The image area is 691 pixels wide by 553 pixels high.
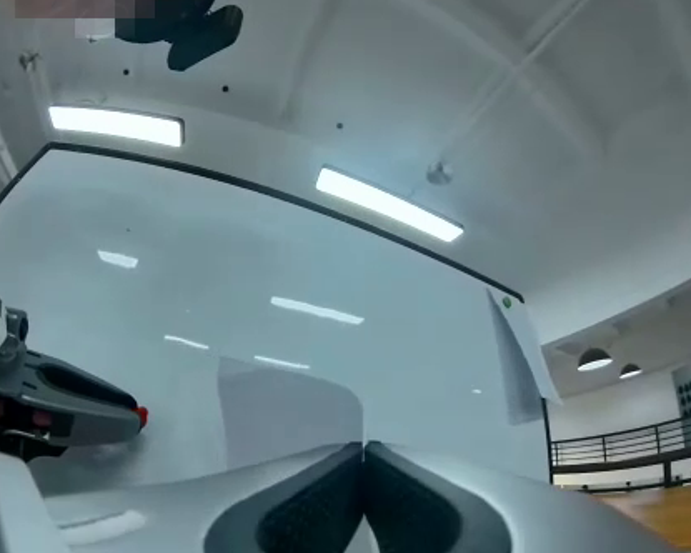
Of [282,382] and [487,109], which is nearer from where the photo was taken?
[282,382]

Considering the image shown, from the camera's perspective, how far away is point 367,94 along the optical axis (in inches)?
71.06

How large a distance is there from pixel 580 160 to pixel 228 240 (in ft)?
10.127

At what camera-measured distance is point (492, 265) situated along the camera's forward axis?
2.955 meters

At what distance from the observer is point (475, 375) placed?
0.410 meters

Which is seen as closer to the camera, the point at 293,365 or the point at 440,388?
the point at 293,365

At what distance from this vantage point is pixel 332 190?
1.680 metres

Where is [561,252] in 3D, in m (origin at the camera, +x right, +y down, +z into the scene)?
(2.412, -0.350, 2.283)

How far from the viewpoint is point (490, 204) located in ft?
7.906

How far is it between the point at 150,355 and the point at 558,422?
626.1 centimetres

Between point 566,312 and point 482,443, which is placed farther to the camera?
point 566,312

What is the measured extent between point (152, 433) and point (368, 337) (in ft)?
0.975

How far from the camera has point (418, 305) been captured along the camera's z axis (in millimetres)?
438

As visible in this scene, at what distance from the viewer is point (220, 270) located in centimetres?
32.3

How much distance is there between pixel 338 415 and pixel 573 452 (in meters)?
6.197

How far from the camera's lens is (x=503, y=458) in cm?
33.7

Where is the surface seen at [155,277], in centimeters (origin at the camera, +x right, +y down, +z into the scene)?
(-23.9, -0.5, 28.1)

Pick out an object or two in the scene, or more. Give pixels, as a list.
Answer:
- sheet (278, 400)
